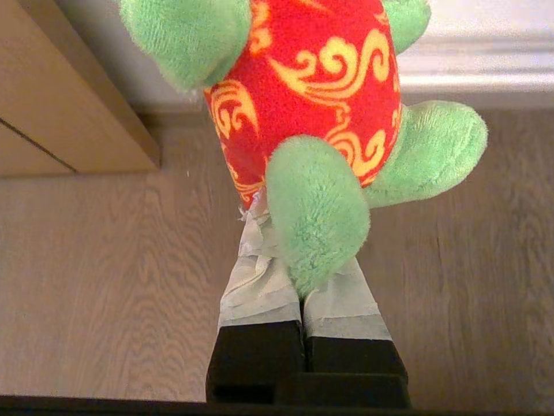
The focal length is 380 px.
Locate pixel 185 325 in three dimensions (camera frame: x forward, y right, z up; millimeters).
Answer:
(637, -159, -201)

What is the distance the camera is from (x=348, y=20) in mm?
121

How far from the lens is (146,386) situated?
24.10 inches

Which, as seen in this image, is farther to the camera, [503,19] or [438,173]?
[503,19]

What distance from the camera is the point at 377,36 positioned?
125 mm

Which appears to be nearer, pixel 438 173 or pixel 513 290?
pixel 438 173

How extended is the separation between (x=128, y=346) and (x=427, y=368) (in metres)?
0.502

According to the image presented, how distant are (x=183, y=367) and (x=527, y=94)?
30.85 inches

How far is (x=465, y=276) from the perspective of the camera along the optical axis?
26.21 inches

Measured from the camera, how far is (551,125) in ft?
2.431

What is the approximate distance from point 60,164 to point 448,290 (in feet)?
2.329

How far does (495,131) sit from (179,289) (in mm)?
650

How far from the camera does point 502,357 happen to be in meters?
0.633

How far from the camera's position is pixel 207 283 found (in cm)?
65.6

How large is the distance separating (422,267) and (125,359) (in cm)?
53.5

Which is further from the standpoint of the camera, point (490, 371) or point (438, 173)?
point (490, 371)

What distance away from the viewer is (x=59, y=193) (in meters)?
0.697

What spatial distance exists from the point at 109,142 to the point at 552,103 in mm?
802

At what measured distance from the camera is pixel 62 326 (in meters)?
0.636

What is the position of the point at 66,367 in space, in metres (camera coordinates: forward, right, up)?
(0.618, -0.363, -0.275)

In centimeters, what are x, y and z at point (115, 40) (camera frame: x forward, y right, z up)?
(51.4, -22.7, 23.4)
